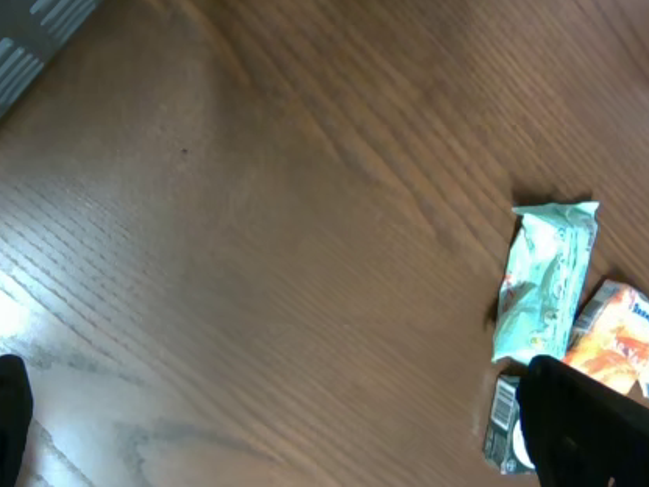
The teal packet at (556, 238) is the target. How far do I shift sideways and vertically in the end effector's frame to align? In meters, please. Right: 0.187 meters / down: 0.091 meters.
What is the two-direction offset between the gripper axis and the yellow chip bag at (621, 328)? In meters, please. Right: 0.247 meters / down: 0.159 meters.
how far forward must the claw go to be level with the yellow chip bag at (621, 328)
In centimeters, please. 20.9 centimeters.
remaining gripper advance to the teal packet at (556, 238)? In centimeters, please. 21.7 centimeters.
